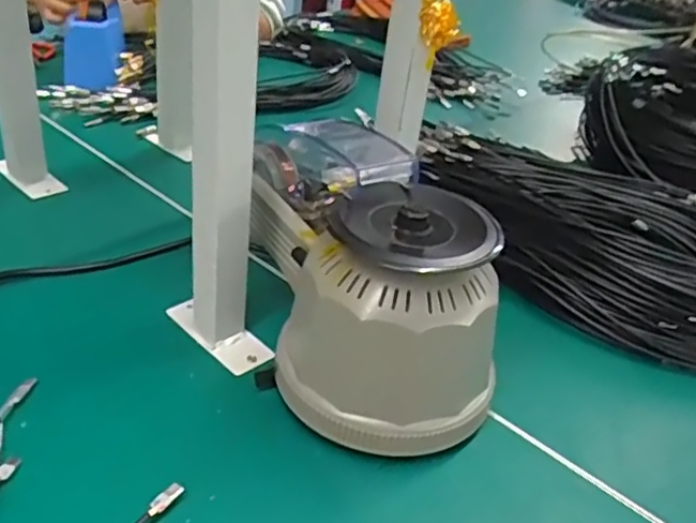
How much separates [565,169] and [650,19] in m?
1.476

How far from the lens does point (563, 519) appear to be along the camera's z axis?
1.424 ft

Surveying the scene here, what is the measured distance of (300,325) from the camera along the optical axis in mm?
477

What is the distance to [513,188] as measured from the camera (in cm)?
67.7

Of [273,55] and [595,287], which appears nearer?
[595,287]

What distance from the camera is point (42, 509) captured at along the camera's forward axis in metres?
0.394

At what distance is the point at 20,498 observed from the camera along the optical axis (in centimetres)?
39.7

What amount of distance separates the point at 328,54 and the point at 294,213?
2.301 feet

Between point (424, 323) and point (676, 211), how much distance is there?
477mm

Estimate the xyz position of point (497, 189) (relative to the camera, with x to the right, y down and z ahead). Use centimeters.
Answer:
(15.3, -7.4, 68.2)

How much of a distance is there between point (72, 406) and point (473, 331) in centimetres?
28.4

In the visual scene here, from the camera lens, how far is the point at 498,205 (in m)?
0.661

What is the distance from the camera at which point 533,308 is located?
61.8 cm

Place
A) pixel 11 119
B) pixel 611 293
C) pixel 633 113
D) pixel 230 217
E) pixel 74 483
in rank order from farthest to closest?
pixel 633 113, pixel 11 119, pixel 611 293, pixel 230 217, pixel 74 483

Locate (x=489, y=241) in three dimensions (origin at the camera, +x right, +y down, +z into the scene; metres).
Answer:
(0.093, -0.013, 0.437)

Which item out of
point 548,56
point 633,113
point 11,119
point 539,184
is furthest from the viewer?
point 548,56

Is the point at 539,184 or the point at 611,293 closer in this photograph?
the point at 611,293

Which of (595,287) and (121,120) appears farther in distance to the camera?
(121,120)

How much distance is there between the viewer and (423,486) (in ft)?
1.454

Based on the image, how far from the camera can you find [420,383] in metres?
0.473

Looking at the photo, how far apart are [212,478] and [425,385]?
6.19 inches

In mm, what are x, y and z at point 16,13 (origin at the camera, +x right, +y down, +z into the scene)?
(-317, -237, 637)

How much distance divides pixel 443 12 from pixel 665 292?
11.99 inches
